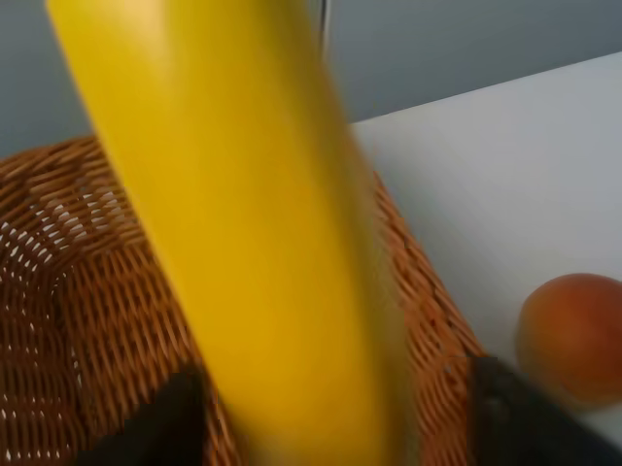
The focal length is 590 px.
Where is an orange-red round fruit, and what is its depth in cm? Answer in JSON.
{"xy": [569, 337], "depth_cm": 27.3}
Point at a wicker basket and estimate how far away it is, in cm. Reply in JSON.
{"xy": [93, 330], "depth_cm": 27.9}
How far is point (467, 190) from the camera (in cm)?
36.5
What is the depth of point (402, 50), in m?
0.47
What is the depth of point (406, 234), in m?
0.26
